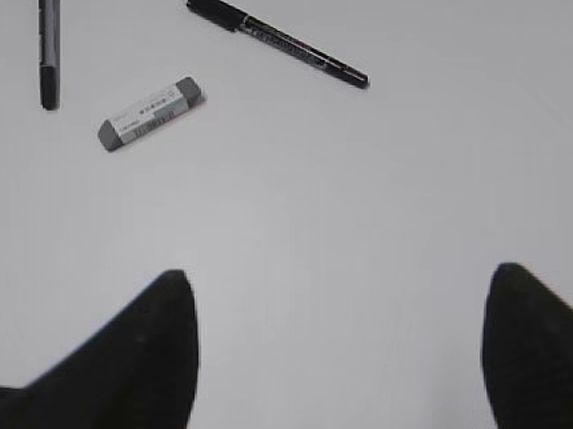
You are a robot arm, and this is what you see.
Looking at the image, is the black pen at column 203, row 3 situated on the gripper's left or right?
left
The eraser at column 169, row 103 on the left side of the tool? Answer yes or no.
yes
So how far away from us is the eraser at column 169, row 103 in this picture? Round it.
approx. 39 centimetres
How far forward along the tool axis does the black pen at column 203, row 3 sit relative to the gripper's fingertips? Round it.
approx. 34 centimetres
